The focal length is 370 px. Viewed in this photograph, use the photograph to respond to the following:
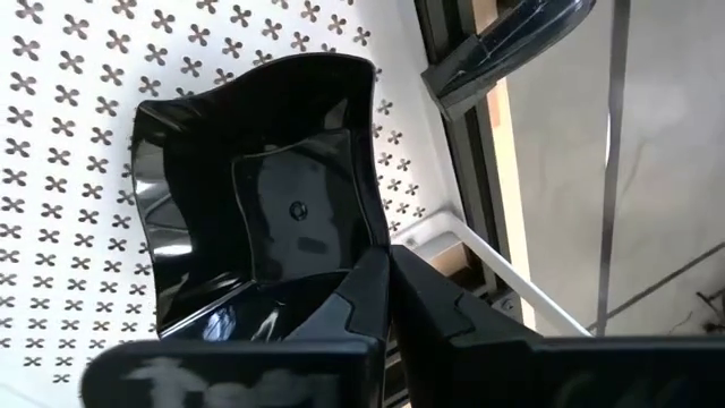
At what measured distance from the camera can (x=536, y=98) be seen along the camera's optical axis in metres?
0.98

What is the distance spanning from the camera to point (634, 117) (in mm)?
1200

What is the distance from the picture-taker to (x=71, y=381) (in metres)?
0.17

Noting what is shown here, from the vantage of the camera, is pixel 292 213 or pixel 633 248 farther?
pixel 633 248

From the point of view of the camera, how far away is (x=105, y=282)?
15.6cm

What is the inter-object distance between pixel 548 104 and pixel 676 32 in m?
0.51

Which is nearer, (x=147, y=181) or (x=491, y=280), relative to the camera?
(x=147, y=181)

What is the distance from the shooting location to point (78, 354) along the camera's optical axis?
16.5 cm

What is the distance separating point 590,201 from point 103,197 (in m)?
1.43

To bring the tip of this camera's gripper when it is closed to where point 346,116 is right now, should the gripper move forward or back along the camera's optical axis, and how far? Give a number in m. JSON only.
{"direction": "forward", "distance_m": 0.021}

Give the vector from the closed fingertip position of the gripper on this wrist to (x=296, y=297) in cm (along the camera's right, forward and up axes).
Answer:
(-3.5, 3.0, -1.7)

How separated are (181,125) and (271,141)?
3.3 centimetres

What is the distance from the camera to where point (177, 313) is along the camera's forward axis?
0.14m

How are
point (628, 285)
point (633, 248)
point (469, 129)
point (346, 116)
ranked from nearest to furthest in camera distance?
point (346, 116) < point (469, 129) < point (633, 248) < point (628, 285)

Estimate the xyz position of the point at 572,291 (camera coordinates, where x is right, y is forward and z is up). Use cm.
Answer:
(83.7, 144.8, -35.3)

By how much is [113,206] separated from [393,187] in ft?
0.40

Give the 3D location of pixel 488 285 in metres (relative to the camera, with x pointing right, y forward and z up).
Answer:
(0.079, 0.229, -0.051)

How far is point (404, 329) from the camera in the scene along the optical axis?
87 mm

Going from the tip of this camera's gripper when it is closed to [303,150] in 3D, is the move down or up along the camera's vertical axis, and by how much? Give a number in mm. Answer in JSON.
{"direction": "up", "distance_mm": 38}

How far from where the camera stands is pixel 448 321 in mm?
64

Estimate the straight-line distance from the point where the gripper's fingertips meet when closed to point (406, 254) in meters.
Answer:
0.01

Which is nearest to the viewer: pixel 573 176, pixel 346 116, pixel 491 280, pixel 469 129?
pixel 346 116

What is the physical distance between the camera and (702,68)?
1214mm

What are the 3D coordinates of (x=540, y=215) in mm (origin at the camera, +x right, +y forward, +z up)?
(580, 1185, -44)

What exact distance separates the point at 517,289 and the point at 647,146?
1.49 m

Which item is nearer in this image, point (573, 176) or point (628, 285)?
point (573, 176)

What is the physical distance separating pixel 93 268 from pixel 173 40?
0.10 meters
